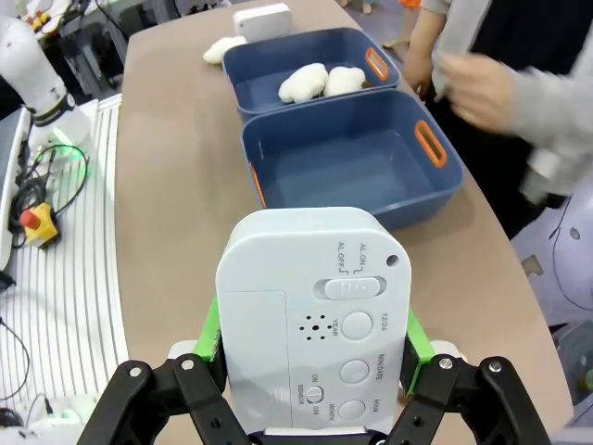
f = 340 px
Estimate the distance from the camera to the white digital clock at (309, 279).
0.105 metres
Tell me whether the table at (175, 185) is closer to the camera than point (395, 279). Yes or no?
no
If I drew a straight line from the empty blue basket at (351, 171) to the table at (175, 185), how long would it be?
0.287 metres
